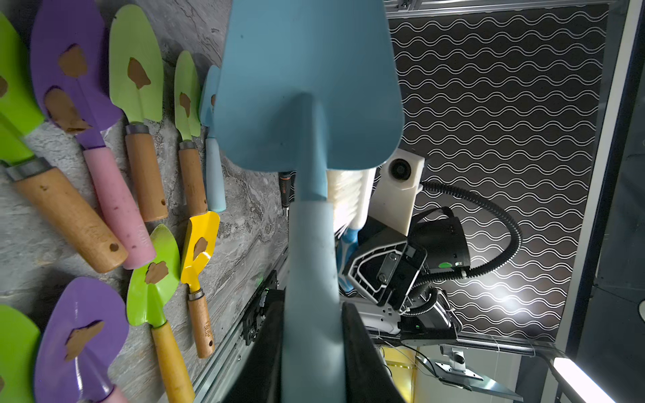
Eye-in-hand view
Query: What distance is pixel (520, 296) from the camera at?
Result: around 77.5cm
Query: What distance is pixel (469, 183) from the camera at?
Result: around 73.9cm
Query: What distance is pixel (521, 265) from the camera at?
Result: around 75.4cm
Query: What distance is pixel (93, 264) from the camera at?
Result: around 17.1cm
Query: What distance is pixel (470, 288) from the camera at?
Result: around 80.1cm
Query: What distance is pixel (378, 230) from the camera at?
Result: around 22.4cm
